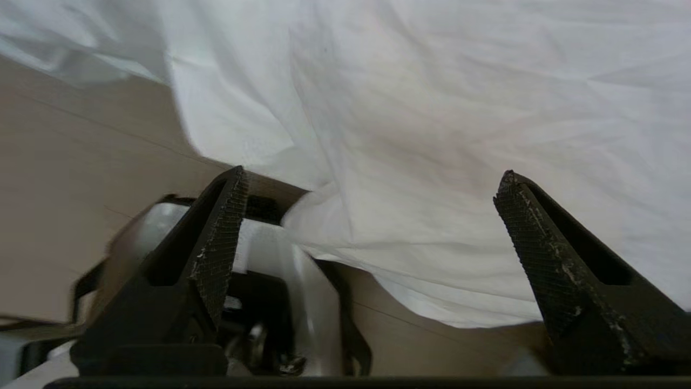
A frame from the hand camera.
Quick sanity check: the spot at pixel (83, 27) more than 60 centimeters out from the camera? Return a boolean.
false
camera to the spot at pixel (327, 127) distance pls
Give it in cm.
20.8 centimeters
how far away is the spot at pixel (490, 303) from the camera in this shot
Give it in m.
0.303 meters
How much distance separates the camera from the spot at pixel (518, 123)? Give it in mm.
182 millimeters
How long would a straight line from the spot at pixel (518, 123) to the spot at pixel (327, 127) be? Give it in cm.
10.4 centimeters
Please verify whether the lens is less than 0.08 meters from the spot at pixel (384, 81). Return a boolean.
false
